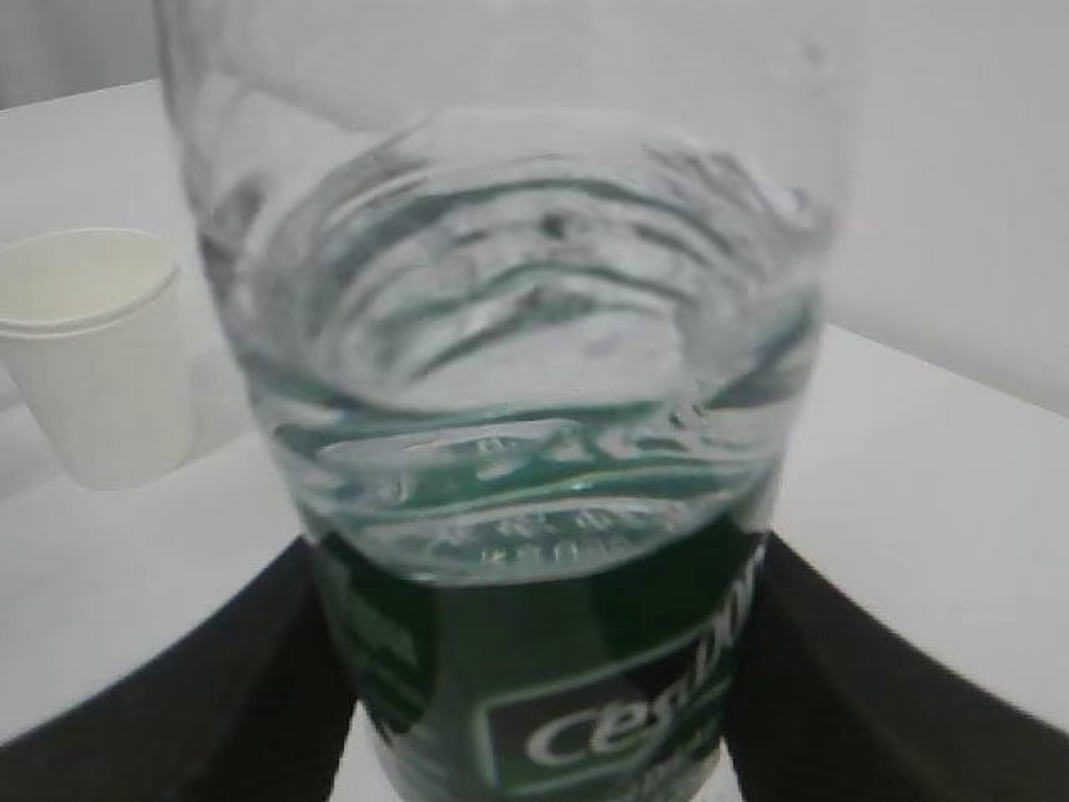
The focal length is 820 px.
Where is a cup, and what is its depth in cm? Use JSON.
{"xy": [91, 341], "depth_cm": 30.0}
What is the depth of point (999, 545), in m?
0.324
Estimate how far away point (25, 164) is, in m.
0.647
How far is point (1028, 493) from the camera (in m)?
0.349
